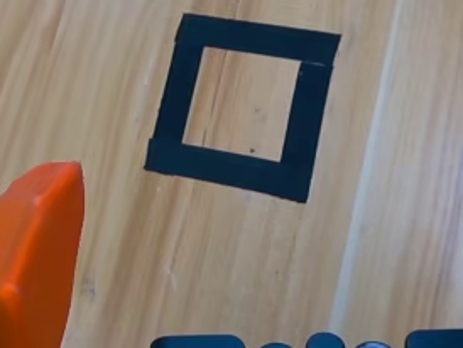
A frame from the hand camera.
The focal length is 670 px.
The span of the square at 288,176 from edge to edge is 10.1 centimetres.
